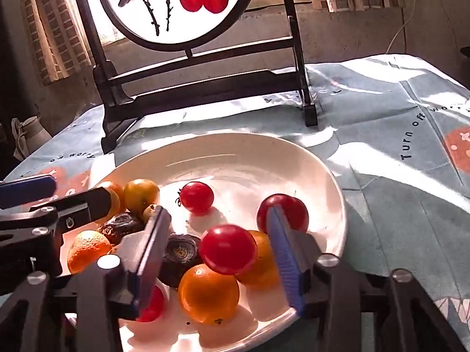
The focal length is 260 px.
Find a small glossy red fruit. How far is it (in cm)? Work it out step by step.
Location: (196, 197)
Edges: (182, 187), (211, 206)
Size in the image = √((211 − 182)² + (206 − 187)²) = 35 px
True size ≈ 3.1 cm
Depth = focal length × true size ÷ size in the image = 260 × 3.1 ÷ 35 = 23.0 cm
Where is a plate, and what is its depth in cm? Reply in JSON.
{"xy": [245, 168], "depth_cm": 28.1}
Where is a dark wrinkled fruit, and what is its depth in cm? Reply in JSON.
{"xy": [181, 252], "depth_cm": 17.1}
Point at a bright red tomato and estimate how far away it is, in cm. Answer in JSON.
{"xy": [226, 246], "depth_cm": 10.6}
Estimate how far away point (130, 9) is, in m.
0.392
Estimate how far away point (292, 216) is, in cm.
17.2
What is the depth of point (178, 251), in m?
0.171
